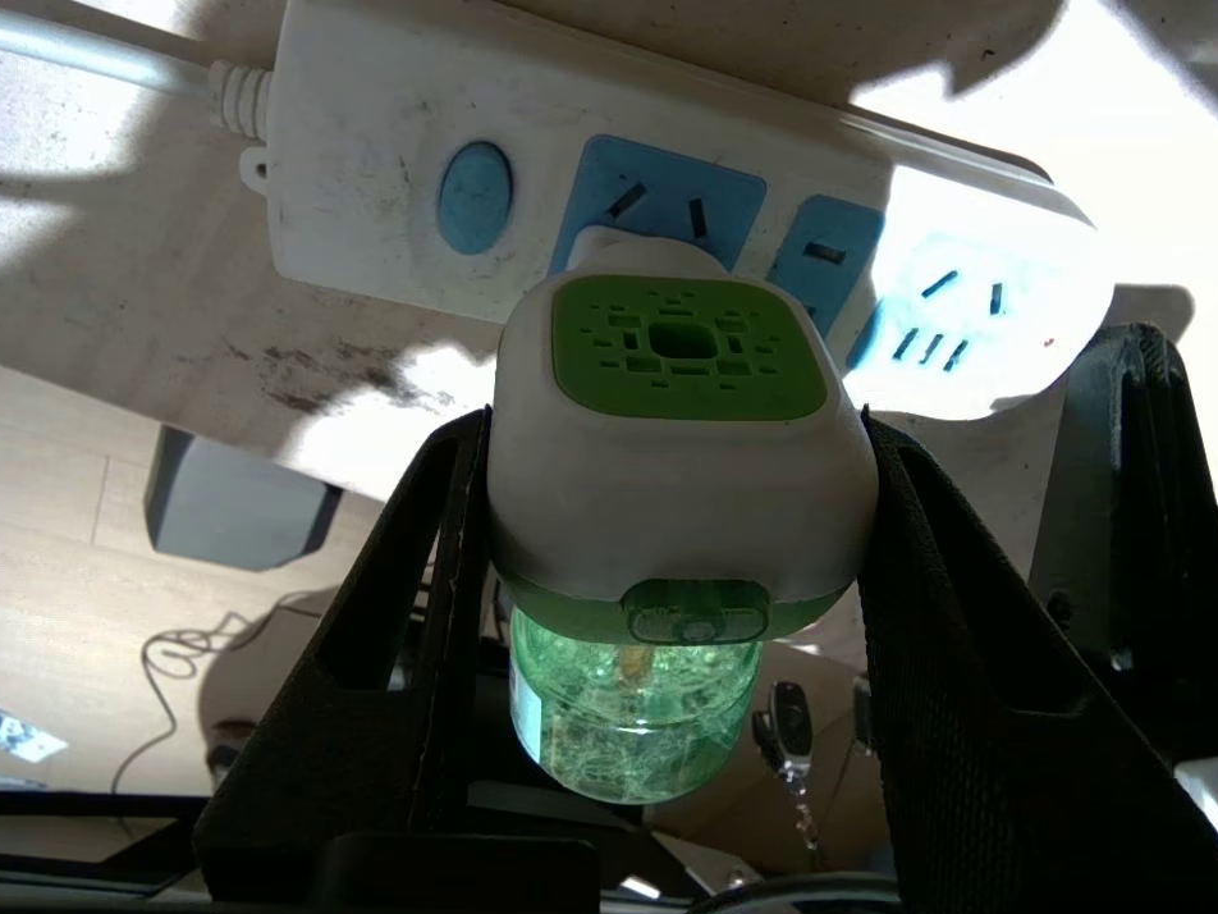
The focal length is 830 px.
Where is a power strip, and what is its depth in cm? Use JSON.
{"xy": [481, 132], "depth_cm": 15.5}
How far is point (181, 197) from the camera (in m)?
0.185
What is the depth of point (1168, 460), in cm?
17.3
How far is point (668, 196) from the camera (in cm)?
16.4
